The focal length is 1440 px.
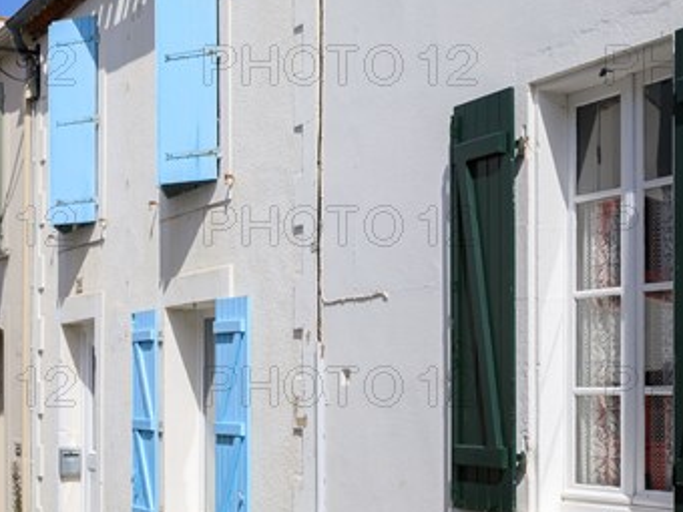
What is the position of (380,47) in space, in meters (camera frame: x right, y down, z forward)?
(0.21, -1.09, 7.53)

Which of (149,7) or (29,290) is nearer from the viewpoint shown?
(149,7)

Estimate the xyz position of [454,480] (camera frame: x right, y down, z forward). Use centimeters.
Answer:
(52, 104, 658)

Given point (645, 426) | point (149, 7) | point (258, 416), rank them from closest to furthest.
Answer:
point (645, 426) → point (258, 416) → point (149, 7)

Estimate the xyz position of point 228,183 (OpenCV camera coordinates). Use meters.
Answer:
(-0.73, -0.46, 9.27)

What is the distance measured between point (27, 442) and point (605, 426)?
8336 millimetres

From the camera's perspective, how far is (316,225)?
8134 millimetres

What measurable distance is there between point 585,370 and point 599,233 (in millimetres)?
581

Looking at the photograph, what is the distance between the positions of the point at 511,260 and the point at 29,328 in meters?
7.92

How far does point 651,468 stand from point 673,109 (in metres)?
1.42

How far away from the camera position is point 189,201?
9862mm

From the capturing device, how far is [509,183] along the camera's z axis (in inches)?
244

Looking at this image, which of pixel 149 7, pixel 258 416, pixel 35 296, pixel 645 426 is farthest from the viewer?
pixel 35 296

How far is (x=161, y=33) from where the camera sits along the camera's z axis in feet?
31.5

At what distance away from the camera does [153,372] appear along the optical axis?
10.2 metres

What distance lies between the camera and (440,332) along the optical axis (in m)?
6.83

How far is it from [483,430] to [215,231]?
3.56m

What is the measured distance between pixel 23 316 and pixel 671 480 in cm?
896

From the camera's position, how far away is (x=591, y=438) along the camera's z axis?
5.97 metres

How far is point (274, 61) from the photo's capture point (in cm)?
877

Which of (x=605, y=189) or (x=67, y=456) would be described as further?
(x=67, y=456)

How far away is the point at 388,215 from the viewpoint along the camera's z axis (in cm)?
734

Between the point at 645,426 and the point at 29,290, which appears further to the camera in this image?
the point at 29,290
